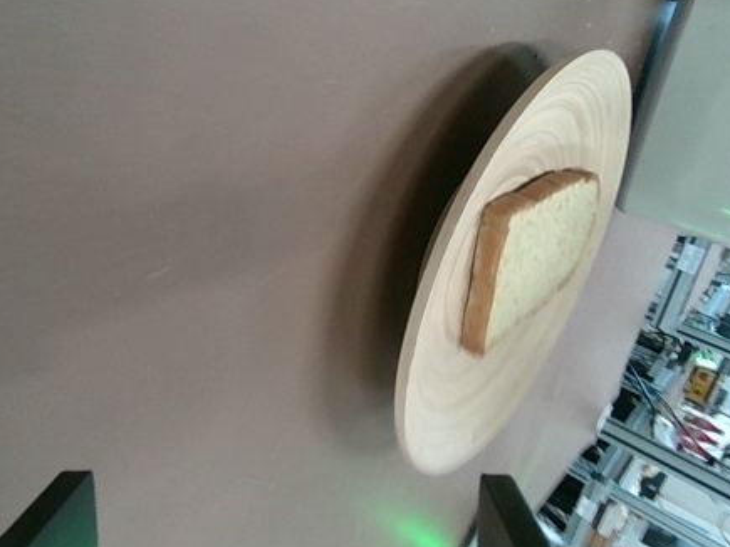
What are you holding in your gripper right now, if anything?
Nothing
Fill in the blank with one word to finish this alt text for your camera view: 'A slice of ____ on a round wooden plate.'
Bread
The spot at (606, 83) is how far from the camera? Answer in a sentence.
The spot at (606, 83) appears at a camera distance of 43 cm.
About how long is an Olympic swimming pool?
An Olympic swimming pool is 50 metres long.
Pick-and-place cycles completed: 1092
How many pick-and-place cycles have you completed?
1092 cycles
Let me know how far beyond the plate located at (450, 395) the spot at (554, 304) sits along the viewing direction. Answer in a sentence.
The distance from the camera to the spot at (554, 304) exceeds that to the plate located at (450, 395) by 9 cm.
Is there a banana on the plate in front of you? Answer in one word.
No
